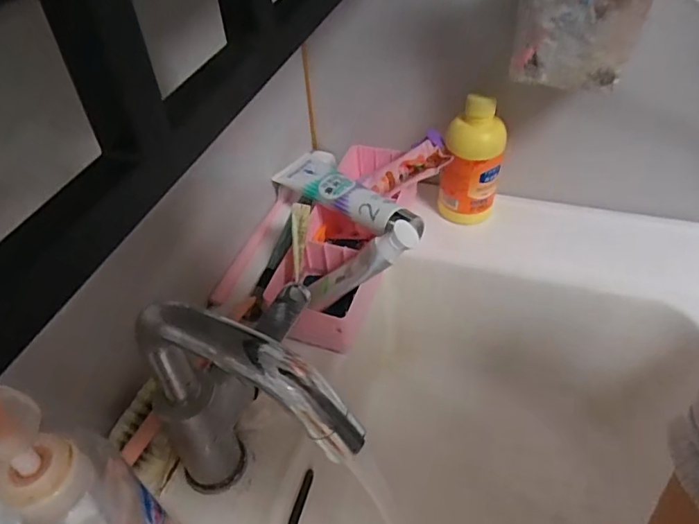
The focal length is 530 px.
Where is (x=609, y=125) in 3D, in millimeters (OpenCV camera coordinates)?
(247, -129, 498)

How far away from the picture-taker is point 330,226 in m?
0.581

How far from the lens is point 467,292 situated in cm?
56.3

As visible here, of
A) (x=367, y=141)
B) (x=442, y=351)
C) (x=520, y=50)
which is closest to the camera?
(x=520, y=50)

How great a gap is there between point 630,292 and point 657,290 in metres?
0.025

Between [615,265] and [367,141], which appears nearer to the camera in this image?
[615,265]

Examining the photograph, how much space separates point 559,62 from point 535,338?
10.85 inches

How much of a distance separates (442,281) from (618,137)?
0.222m

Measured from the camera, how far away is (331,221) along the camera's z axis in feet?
1.886

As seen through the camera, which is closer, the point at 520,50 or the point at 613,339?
the point at 520,50

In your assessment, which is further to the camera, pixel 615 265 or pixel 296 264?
pixel 615 265

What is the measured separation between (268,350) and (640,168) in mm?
462

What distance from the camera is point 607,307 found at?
1.734 ft

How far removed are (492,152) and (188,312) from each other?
1.236ft

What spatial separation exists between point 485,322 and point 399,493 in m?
0.197

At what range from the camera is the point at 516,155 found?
57.9 cm

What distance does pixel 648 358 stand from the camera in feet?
1.708

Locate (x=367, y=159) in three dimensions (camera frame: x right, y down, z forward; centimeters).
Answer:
(2.1, -11.8, 60.0)

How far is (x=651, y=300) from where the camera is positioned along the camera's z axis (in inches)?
20.24

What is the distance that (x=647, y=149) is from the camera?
51.8 cm

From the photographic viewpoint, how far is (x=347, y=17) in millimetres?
625

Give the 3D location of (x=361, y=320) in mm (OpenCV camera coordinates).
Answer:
(14, 66, 594)

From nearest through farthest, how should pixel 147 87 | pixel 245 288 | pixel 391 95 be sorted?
pixel 147 87 < pixel 245 288 < pixel 391 95
